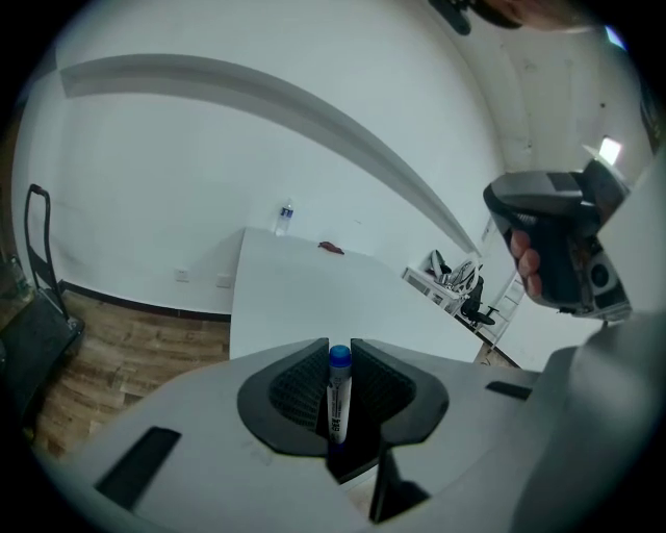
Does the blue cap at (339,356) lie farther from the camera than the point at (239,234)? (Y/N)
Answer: N
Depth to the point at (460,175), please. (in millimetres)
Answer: 1076
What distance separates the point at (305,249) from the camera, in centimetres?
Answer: 79.7
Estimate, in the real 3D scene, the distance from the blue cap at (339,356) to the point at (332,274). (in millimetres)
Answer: 549
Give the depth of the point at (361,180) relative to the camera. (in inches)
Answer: 35.3
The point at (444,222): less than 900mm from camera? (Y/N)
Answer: N
